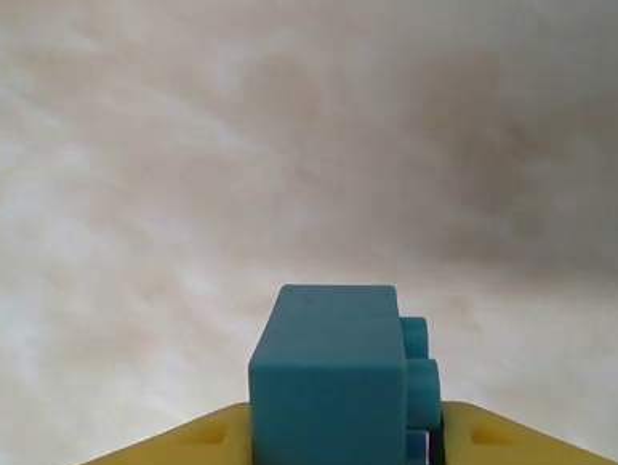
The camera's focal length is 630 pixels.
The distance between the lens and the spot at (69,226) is 17.8cm.
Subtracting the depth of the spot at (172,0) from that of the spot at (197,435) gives -8.3cm.
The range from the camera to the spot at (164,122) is 16.9cm.
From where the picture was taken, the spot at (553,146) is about 14.5cm away.
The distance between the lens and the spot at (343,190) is 15.8cm.
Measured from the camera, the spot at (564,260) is 14.7cm away.
